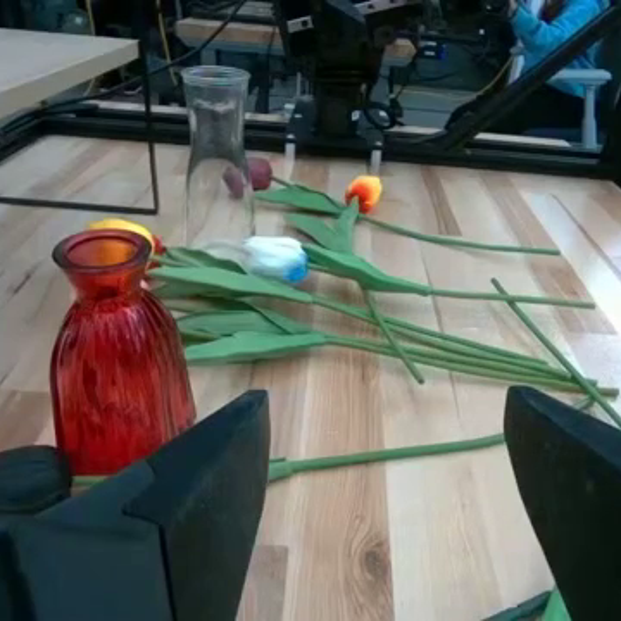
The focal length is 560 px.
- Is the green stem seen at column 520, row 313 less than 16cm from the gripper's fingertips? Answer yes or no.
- no
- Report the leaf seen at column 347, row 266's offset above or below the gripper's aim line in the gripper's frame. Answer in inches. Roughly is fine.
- down: 2in
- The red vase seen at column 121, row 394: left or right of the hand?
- left
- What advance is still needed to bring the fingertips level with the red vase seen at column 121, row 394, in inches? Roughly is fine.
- around 4in
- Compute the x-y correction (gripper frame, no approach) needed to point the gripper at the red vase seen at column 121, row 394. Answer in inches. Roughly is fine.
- left: 4in / down: 2in
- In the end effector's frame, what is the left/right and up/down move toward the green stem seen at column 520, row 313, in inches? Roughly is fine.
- right: 5in / down: 3in
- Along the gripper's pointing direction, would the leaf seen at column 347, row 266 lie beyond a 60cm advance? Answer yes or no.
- no
